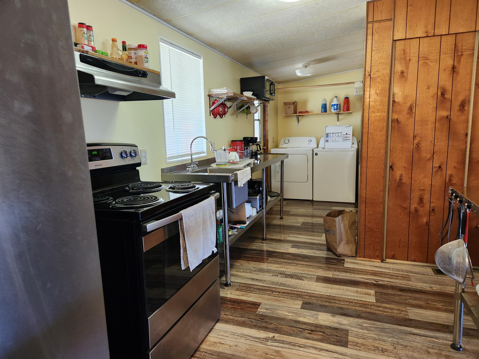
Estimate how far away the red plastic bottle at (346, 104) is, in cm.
597.4
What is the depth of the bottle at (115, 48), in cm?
181.8
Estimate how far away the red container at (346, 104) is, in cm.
597.4
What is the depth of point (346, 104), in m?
5.921
